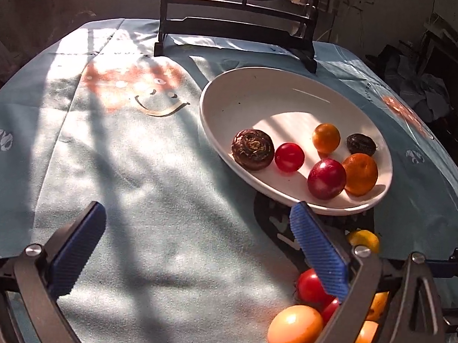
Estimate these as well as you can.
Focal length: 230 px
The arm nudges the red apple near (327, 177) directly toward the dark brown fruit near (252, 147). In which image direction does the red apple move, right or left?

left

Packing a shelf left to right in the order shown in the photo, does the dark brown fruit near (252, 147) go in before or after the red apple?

before

